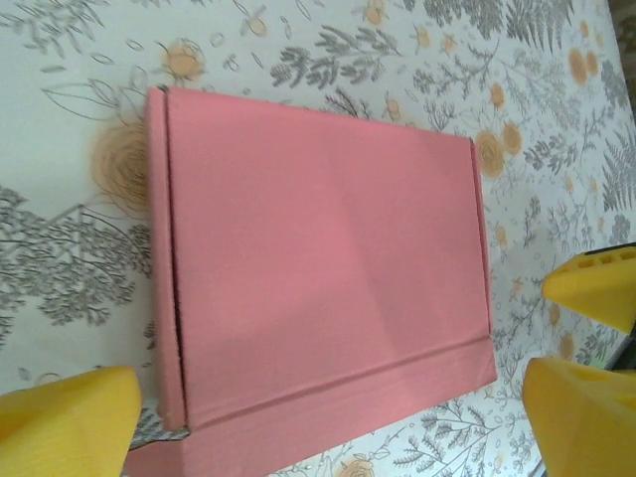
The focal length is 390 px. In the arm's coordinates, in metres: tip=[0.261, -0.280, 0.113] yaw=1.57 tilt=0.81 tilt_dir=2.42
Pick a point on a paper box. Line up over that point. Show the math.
Paper box: at (323, 312)
Where the gripper would land: (225, 347)
Offset right in the picture ≈ 0.046 m
Offset up in the picture ≈ 0.011 m
Picture right, in the arm's axes = (cos(yaw), sin(yaw)) = (cos(1.57), sin(1.57)) = (0.001, 1.000)
Picture up, in the arm's axes = (-sin(yaw), cos(yaw)) = (-1.000, 0.001)
Move = offset right · picture right + offset up · picture up = 0.046 · (0.001, 1.000) + 0.011 · (-1.000, 0.001) = (-0.011, 0.046) m
Target = tip + move = (0.261, -0.280) + (-0.011, 0.046) = (0.250, -0.234) m
Distance to move = √((-0.011)² + 0.046²) = 0.047 m
Already lined up (within 0.02 m)? 0.047 ≥ 0.02, so no
